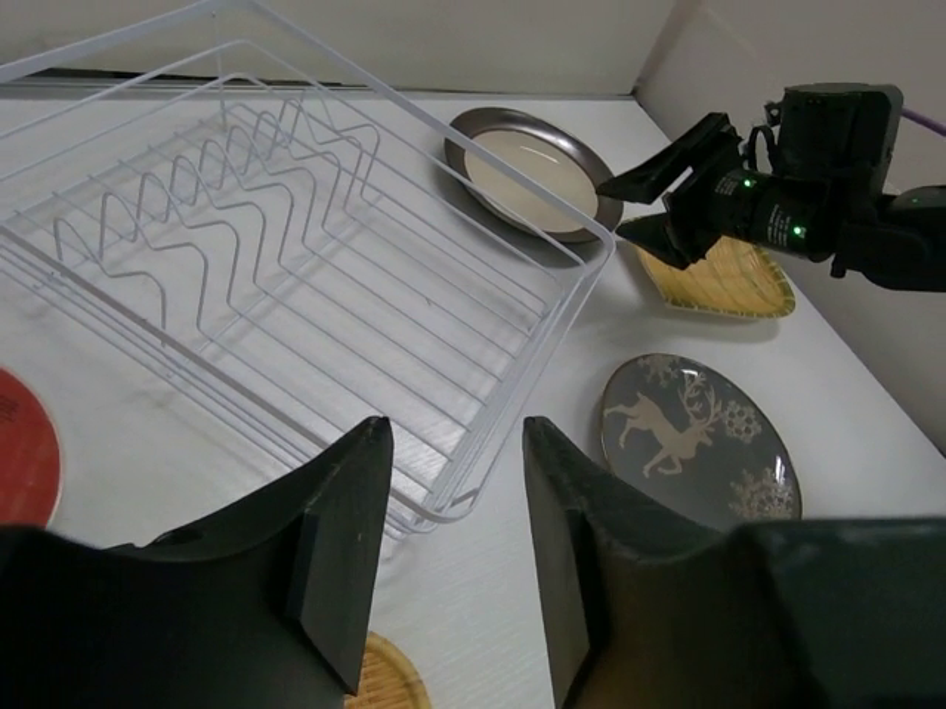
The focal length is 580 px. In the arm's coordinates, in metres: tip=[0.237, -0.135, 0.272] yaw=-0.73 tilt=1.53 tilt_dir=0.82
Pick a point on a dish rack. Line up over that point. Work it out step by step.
Dish rack: pixel (263, 240)
Going straight down, the gripper lands at: (321, 634)
Offset right in the image ≈ -0.097 m
Offset up in the image ≈ 0.314 m
Image right, in the arm's axes = (cos(yaw), sin(yaw)) = (cos(-0.73), sin(-0.73)) = (0.745, -0.667)
Image up, in the arm's axes = (-sin(yaw), cos(yaw)) = (0.667, 0.745)
Move = offset right × image right + offset up × image up = -0.097 × (0.745, -0.667) + 0.314 × (0.667, 0.745) = (0.137, 0.299) m
New position = tip + move = (0.237, -0.135) + (0.137, 0.299) = (0.374, 0.164) m
Length of the move = √(0.137² + 0.299²) = 0.329 m
Lined up before moving (within 0.02 m)? 0.329 ≥ 0.02, so no
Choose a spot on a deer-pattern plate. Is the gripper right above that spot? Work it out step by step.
Deer-pattern plate: pixel (685, 436)
Going straight down, the gripper lands at: (321, 634)
Offset right in the image ≈ 0.311 m
Offset up in the image ≈ 0.190 m
Image right, in the arm's axes = (cos(yaw), sin(yaw)) = (cos(-0.73), sin(-0.73)) = (0.745, -0.667)
Image up, in the arm's axes = (-sin(yaw), cos(yaw)) = (0.667, 0.745)
Move = offset right × image right + offset up × image up = 0.311 × (0.745, -0.667) + 0.190 × (0.667, 0.745) = (0.358, -0.066) m
New position = tip + move = (0.237, -0.135) + (0.358, -0.066) = (0.595, -0.201) m
Length of the move = √(0.358² + (-0.066)²) = 0.364 m
Lined up (within 0.02 m)? 0.364 ≥ 0.02, so no
